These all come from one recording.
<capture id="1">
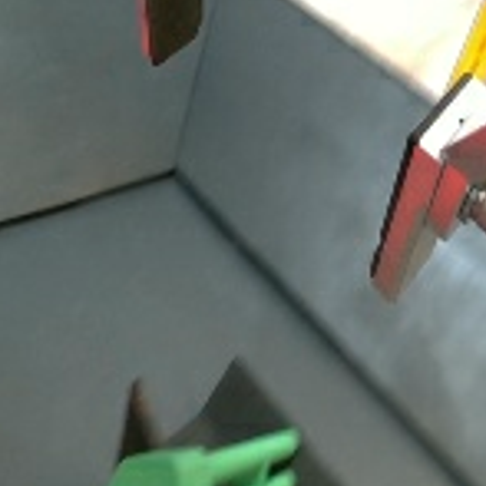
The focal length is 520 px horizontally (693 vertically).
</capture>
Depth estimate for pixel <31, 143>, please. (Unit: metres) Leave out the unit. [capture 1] 0.451
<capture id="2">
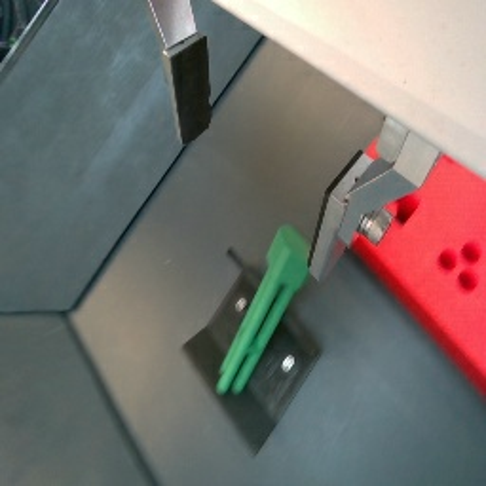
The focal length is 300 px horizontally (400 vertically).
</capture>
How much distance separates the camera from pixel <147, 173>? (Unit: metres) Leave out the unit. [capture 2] 0.430
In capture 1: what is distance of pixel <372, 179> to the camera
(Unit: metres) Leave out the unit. 0.498
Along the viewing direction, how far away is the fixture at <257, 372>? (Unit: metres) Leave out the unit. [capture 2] 0.344
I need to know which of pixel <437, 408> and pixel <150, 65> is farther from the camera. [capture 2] pixel <150, 65>
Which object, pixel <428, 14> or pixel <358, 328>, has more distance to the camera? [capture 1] pixel <428, 14>
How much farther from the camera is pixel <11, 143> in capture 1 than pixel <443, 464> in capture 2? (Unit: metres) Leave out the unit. 0.153
